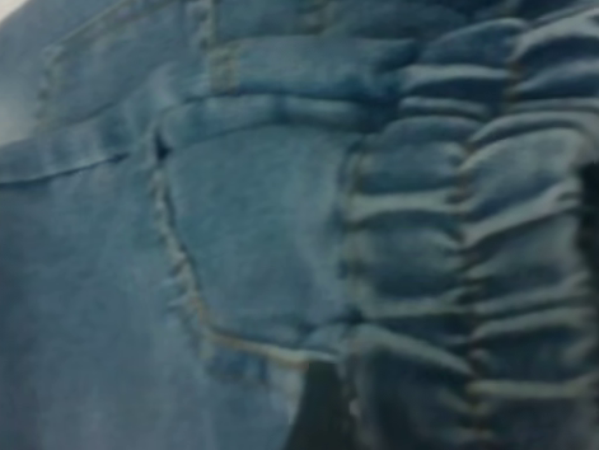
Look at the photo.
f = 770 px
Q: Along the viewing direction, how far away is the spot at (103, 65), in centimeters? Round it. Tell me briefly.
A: The spot at (103, 65) is at a depth of 26 centimeters.
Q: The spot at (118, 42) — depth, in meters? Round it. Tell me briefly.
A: The spot at (118, 42) lies at roughly 0.26 meters from the camera.
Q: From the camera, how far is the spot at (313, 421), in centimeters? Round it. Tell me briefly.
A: In this image, the depth of the spot at (313, 421) is roughly 11 centimeters.
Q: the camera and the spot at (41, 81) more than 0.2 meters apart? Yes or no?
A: Yes.
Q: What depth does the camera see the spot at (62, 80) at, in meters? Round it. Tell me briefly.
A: The distance between the lens and the spot at (62, 80) is 0.28 meters.
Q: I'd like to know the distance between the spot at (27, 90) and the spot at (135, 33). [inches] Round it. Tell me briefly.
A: The spot at (135, 33) lies at a distance from the spot at (27, 90) of about 3 inches.
